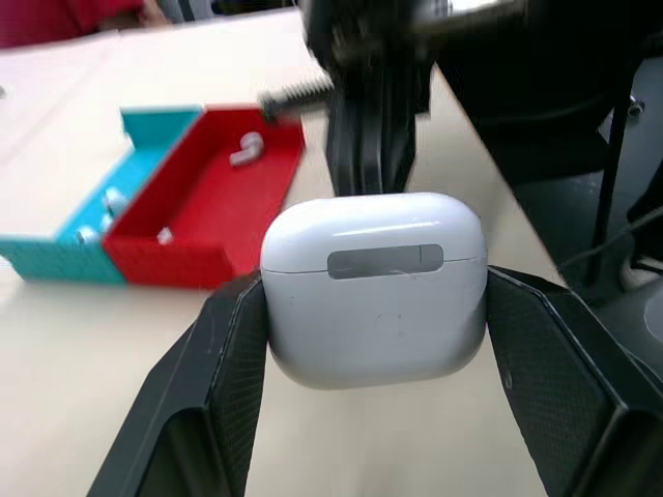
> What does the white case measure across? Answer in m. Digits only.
0.048
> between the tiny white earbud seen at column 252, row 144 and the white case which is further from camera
tiny white earbud
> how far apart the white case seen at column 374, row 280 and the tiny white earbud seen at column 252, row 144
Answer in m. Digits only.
0.295
